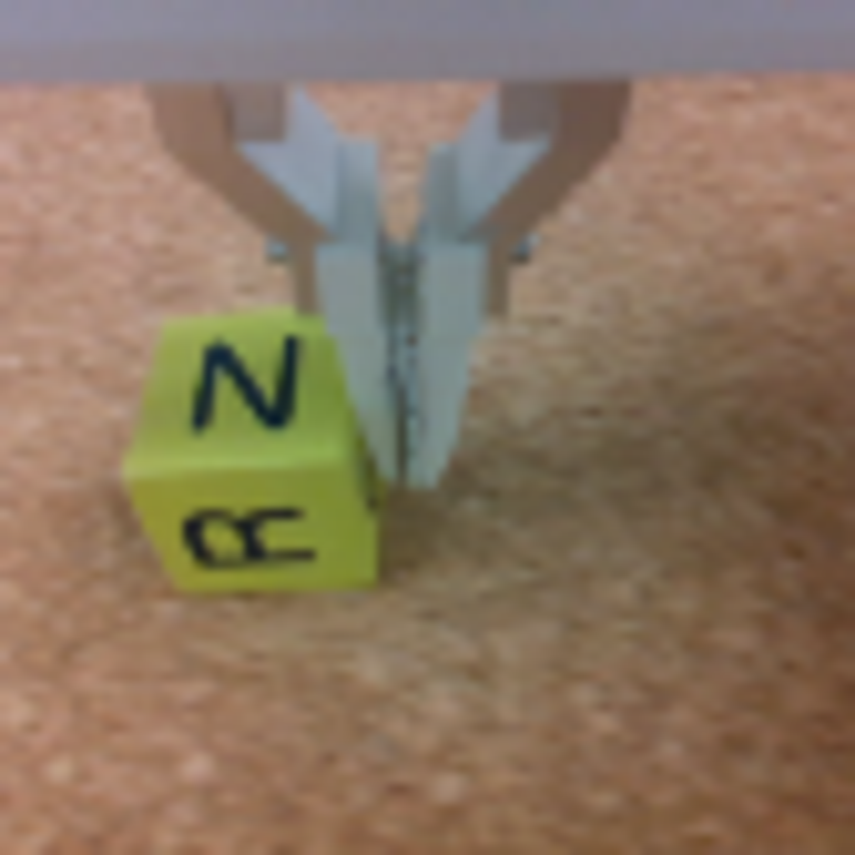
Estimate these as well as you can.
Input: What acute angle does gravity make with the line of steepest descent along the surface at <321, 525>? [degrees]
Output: 3
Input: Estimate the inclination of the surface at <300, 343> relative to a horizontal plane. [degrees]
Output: 9
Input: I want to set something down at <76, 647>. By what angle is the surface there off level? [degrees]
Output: 0
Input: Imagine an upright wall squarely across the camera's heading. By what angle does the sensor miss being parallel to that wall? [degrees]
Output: 48
